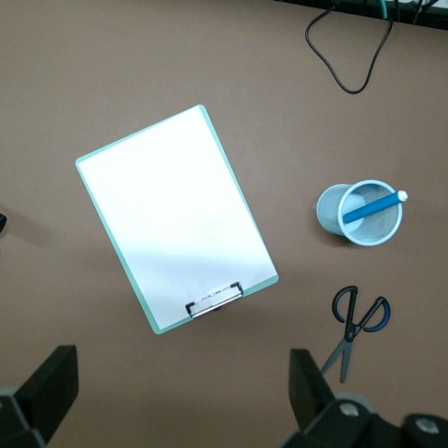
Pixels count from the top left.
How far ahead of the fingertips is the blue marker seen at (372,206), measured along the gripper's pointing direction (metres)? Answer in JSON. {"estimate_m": 0.343}
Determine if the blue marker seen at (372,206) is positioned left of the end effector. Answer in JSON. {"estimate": false}
